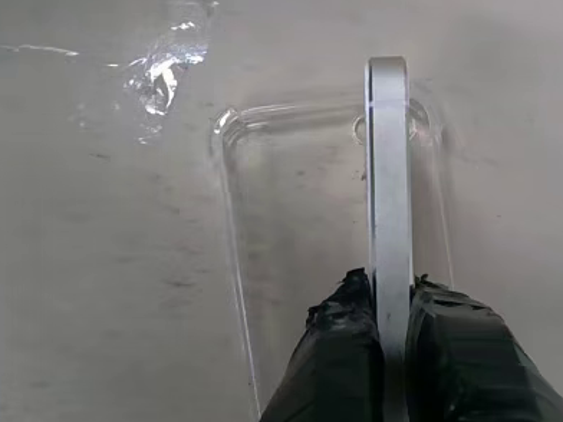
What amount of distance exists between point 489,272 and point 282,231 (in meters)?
0.053

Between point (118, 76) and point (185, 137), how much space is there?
23 millimetres

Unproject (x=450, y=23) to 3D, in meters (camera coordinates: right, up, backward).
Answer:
(0.044, 0.049, -0.150)

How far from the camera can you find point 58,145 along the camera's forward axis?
0.489 ft

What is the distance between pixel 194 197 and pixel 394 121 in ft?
0.231

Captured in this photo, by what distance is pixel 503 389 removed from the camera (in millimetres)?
60

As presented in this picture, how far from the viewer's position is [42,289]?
14.3 cm

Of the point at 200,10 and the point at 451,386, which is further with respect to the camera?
the point at 200,10

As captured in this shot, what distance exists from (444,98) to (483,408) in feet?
0.342

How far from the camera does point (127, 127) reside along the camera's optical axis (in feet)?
0.490

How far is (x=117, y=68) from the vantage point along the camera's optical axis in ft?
0.498

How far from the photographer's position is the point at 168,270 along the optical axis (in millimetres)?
143

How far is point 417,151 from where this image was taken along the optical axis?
5.73 inches

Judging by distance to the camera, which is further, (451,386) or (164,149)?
(164,149)

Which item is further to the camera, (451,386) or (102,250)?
(102,250)

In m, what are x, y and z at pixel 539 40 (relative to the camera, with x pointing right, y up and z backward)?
(0.068, 0.045, -0.148)

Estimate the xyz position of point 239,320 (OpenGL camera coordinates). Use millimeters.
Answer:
(-10, -27, -140)

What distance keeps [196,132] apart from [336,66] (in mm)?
40

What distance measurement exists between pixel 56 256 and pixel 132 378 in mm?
36

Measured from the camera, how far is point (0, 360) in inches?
5.52

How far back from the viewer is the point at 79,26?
15.3 centimetres
